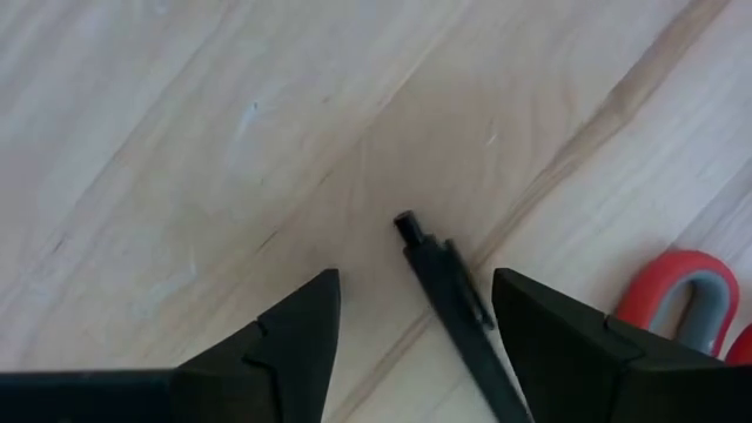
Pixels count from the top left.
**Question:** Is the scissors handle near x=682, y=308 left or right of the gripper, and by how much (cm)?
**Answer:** 7.0 cm to the right

